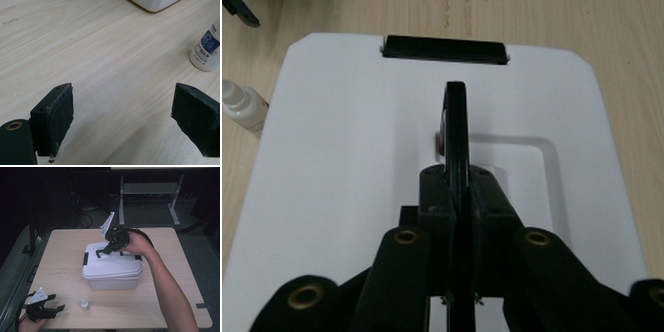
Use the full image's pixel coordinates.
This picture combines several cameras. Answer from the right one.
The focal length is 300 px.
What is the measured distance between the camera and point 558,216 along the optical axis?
16.3 cm

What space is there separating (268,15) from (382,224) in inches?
11.83

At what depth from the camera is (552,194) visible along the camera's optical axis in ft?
0.545

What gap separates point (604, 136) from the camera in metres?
0.175

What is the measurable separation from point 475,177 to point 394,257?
0.045 metres

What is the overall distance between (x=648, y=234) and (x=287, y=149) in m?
0.341

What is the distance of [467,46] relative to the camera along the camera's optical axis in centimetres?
17.1

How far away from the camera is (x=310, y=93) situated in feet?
0.517

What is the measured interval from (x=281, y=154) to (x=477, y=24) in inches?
10.71

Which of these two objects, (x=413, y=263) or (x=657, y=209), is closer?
(x=413, y=263)

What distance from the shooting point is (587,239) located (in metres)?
0.157

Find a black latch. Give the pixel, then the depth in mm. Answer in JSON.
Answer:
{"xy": [446, 47], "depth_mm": 169}

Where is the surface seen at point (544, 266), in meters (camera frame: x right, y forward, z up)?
(0.020, 0.062, -0.020)

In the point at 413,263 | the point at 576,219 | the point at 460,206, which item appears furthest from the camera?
the point at 576,219

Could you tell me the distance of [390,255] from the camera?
0.209 ft

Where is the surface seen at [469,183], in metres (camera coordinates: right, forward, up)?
(0.008, 0.096, -0.005)

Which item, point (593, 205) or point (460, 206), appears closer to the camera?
point (460, 206)

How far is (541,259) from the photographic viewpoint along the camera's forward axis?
6.4 cm
